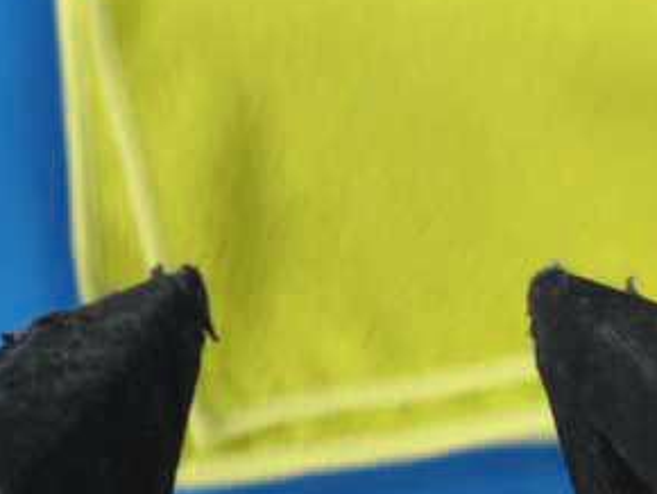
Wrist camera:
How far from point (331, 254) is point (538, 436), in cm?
6.1 centimeters

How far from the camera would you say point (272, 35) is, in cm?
34.8 centimeters

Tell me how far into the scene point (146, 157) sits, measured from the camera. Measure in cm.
34.4 centimeters

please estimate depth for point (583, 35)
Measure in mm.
334 millimeters

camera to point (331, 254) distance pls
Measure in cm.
33.2 centimeters

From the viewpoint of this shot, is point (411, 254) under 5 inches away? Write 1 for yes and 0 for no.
0

